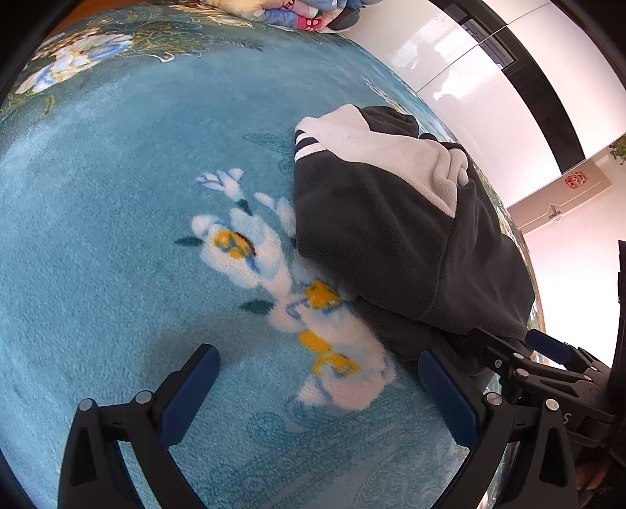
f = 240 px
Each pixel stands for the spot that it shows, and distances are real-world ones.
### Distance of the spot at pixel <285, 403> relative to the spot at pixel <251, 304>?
Taking depth into account, the spot at pixel <251, 304> and the spot at pixel <285, 403> are 0.050 metres apart.

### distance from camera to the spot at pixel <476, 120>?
The spot at pixel <476, 120> appears at a camera distance of 0.905 metres.

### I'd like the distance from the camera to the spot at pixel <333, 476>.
The distance between the lens and the spot at pixel <333, 476> is 0.094 metres.

